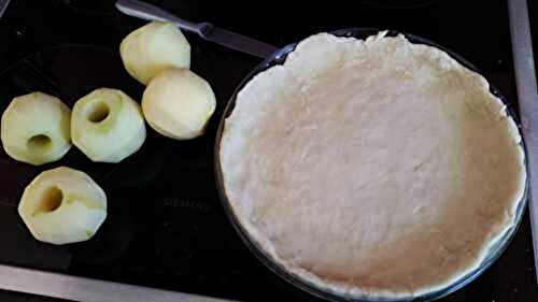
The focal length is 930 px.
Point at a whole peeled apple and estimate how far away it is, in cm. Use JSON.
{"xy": [62, 206], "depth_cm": 77.0}
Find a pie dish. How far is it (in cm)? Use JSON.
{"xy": [372, 166], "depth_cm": 80.1}
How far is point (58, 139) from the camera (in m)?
0.84
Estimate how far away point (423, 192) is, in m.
0.79
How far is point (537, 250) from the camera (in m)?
0.81
